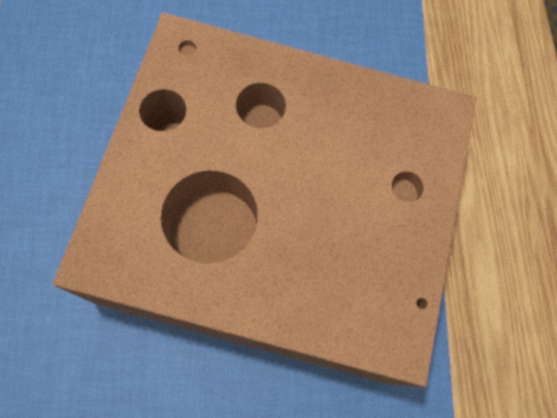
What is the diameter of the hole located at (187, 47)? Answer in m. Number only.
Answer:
0.009
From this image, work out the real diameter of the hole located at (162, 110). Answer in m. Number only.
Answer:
0.023
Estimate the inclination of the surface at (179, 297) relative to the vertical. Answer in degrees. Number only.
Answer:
90
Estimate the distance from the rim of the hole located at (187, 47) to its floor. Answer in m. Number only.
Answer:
0.005
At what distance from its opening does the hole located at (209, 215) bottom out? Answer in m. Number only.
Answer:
0.032
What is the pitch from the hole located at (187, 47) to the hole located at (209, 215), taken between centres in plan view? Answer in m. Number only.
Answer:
0.091
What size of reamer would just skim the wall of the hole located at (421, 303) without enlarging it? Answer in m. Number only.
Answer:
0.005
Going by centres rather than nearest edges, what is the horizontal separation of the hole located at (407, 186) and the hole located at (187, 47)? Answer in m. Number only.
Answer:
0.133
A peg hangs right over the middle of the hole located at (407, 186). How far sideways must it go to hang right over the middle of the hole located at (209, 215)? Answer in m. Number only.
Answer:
0.097
